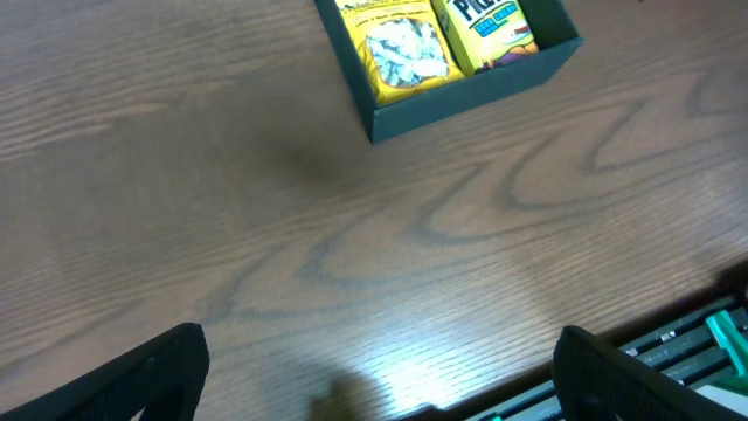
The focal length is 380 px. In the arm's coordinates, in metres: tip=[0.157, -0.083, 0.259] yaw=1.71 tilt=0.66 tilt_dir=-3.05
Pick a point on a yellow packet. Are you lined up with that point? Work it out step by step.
Yellow packet: pixel (393, 27)
Where the gripper would land if lowered straight down: (364, 304)
Gap right in the picture ~ 0.023 m
Gap up in the picture ~ 0.267 m
Picture right, in the arm's axes = (cos(yaw), sin(yaw)) = (cos(1.71), sin(1.71)) = (-0.139, 0.990)
Picture up, in the arm's axes = (-sin(yaw), cos(yaw)) = (-0.990, -0.139)
Move = gap right * picture right + gap up * picture up = 0.023 * (-0.139, 0.990) + 0.267 * (-0.990, -0.139) = (-0.268, -0.014) m
Target = tip + move = (0.157, -0.083) + (-0.268, -0.014) = (-0.111, -0.097) m
Length of the move = sqrt((-0.268)**2 + (-0.014)**2) = 0.268 m
Lined up (within 0.02 m)? 0.268 >= 0.02, so no
